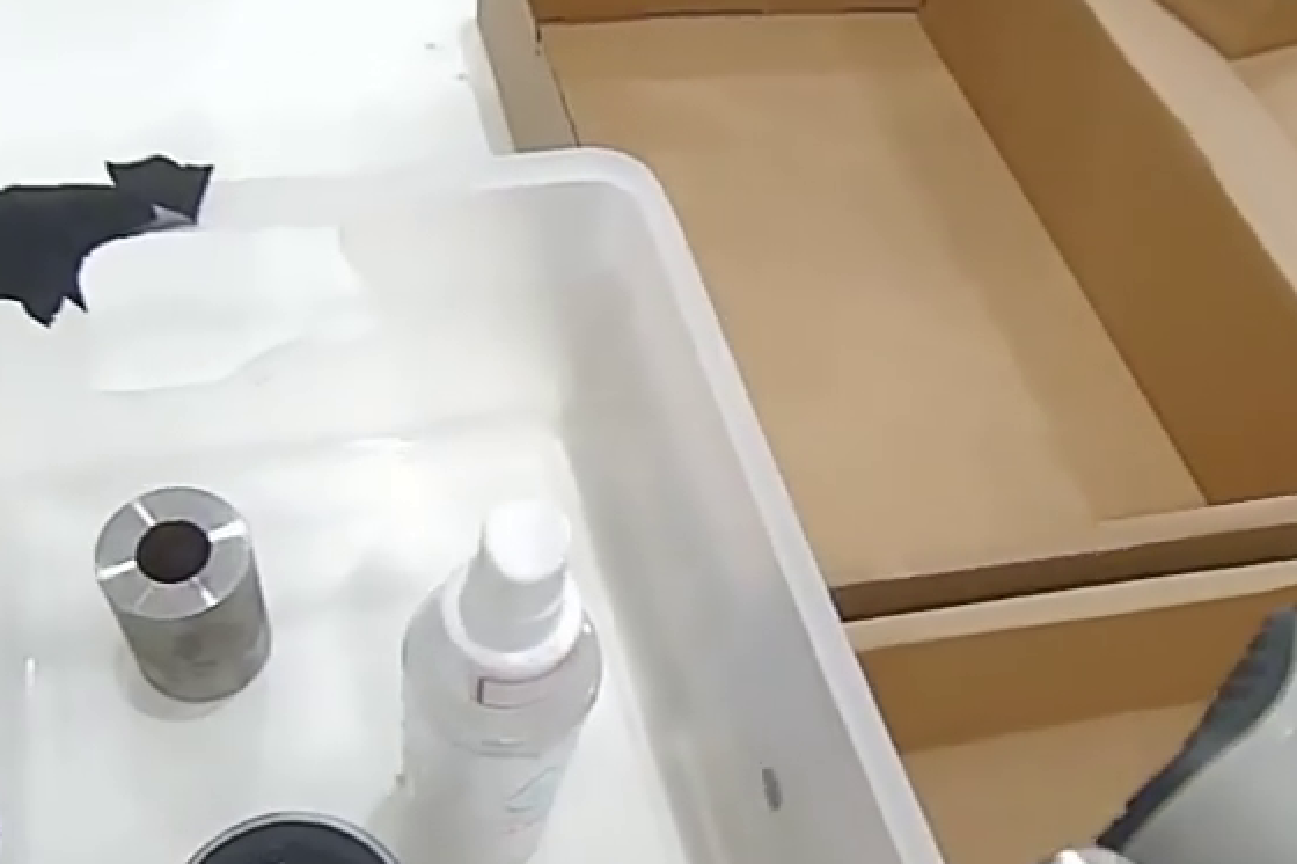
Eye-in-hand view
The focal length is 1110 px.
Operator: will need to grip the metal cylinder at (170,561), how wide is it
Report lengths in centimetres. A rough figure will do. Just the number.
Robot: 3
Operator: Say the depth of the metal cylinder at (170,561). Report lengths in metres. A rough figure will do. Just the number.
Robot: 0.28
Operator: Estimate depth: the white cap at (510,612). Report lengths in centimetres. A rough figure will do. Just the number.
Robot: 18
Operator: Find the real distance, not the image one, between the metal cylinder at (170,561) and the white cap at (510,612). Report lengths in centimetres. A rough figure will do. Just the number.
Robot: 13
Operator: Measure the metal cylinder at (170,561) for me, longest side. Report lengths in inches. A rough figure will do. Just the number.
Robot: 2
